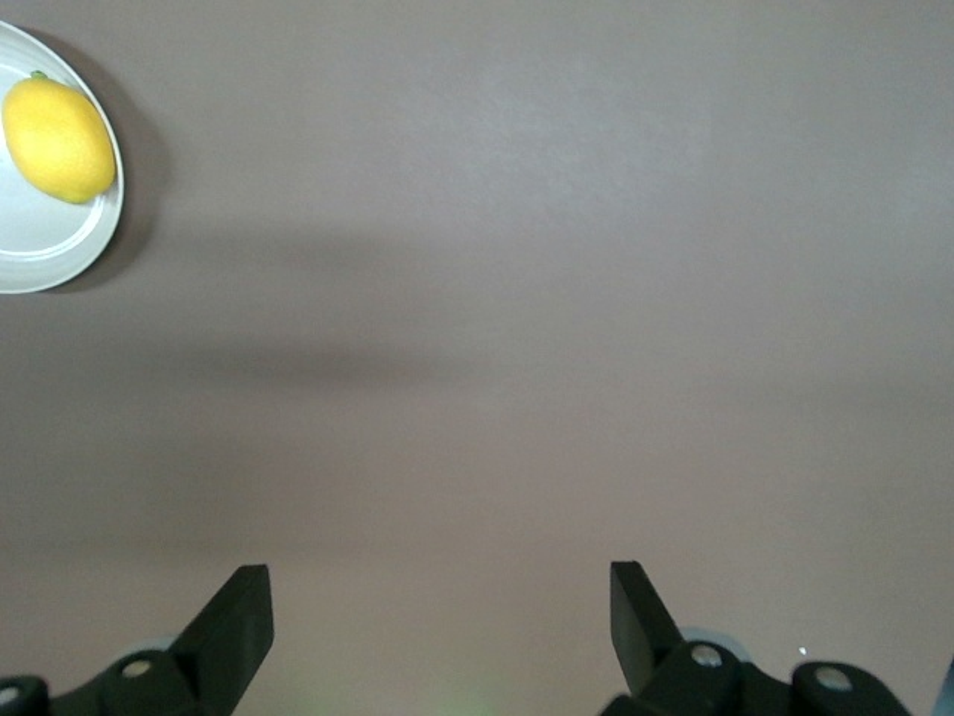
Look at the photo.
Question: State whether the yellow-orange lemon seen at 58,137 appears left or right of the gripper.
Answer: left

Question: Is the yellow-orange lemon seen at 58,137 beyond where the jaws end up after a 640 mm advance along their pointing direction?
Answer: nope

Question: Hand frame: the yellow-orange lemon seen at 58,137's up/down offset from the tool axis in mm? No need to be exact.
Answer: up by 186 mm

